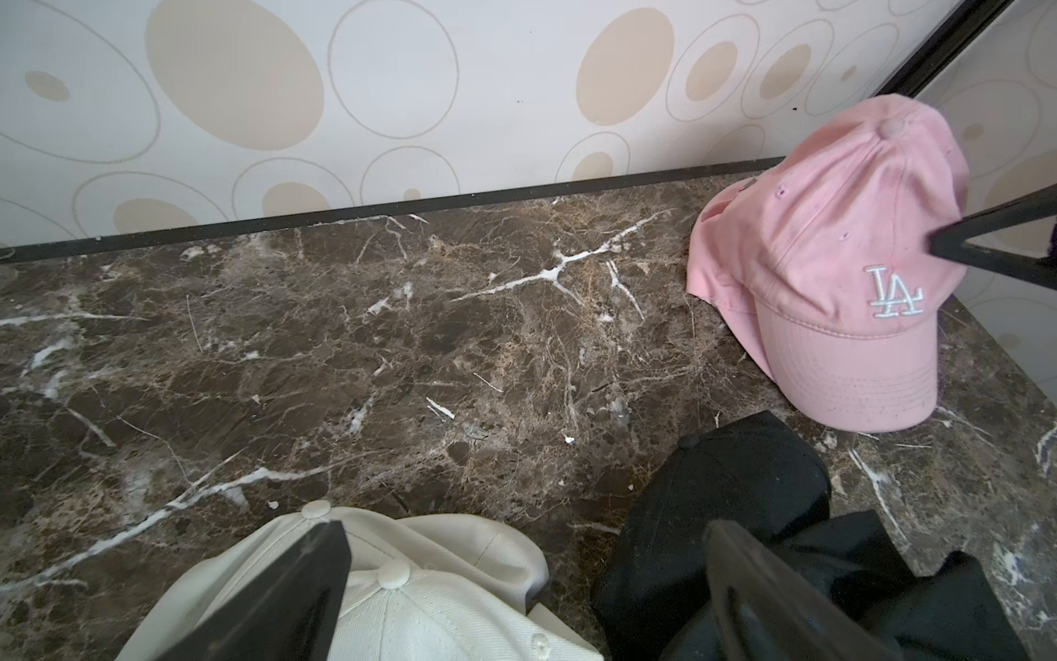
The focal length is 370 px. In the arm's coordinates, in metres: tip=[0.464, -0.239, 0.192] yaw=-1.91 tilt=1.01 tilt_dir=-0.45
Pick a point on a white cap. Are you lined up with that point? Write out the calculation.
White cap: pixel (446, 574)
Going straight down, the gripper lands at: (483, 551)
Gap right in the image ≈ -0.020 m
Gap up in the image ≈ -0.010 m
Image right, in the arm's axes = (cos(yaw), sin(yaw)) = (cos(-1.91), sin(-1.91)) = (-0.333, -0.943)
Image up, in the arm's axes = (-sin(yaw), cos(yaw)) = (0.943, -0.333)
Move = gap right * image right + gap up * image up = -0.020 * (-0.333, -0.943) + (-0.010) * (0.943, -0.333) = (-0.003, 0.022) m
New position = tip + move = (0.464, -0.239) + (-0.003, 0.022) = (0.461, -0.217) m
Distance to move = sqrt((-0.003)^2 + 0.022^2) = 0.022 m
Lined up (within 0.02 m)? 0.022 >= 0.02, so no
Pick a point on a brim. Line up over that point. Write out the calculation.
Brim: pixel (856, 384)
Going straight down, the gripper lands at: (483, 551)
Gap right in the image ≈ 0.299 m
Gap up in the image ≈ 0.111 m
Image right, in the arm's axes = (cos(yaw), sin(yaw)) = (cos(-1.91), sin(-1.91)) = (-0.333, -0.943)
Image up, in the arm's axes = (-sin(yaw), cos(yaw)) = (0.943, -0.333)
Move = gap right * image right + gap up * image up = 0.299 * (-0.333, -0.943) + 0.111 * (0.943, -0.333) = (0.005, -0.319) m
New position = tip + move = (0.464, -0.239) + (0.005, -0.319) = (0.469, -0.558) m
Distance to move = sqrt(0.005^2 + (-0.319)^2) = 0.319 m
Lined up before moving (within 0.02 m)? 0.319 >= 0.02, so no
